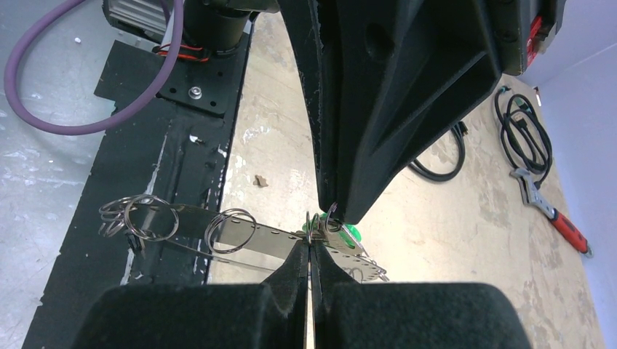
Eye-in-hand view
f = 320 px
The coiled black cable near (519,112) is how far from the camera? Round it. It's about 69 centimeters away.
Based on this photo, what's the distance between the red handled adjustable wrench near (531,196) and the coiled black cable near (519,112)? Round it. I'd say 22 centimeters.
